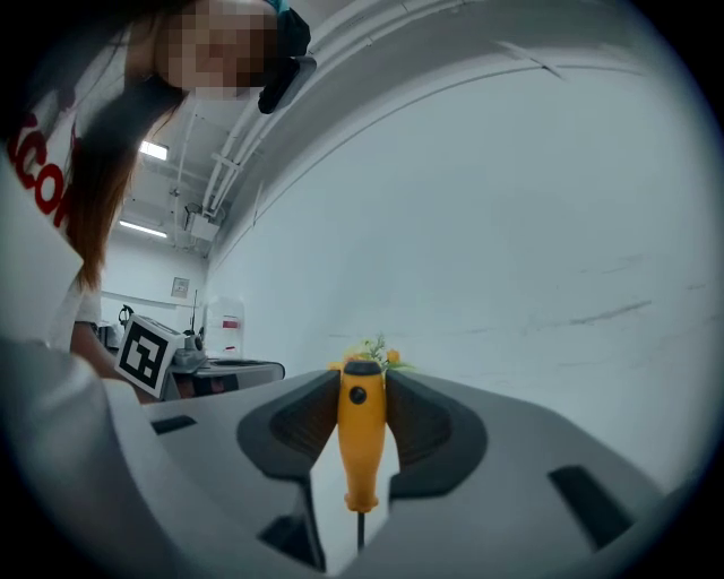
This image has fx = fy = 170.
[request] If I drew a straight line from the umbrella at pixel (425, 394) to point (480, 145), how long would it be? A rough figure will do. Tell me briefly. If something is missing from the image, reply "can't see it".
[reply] can't see it
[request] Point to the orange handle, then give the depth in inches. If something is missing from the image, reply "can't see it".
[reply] (360, 440), 3 inches
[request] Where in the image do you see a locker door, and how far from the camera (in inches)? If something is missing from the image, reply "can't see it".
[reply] can't see it
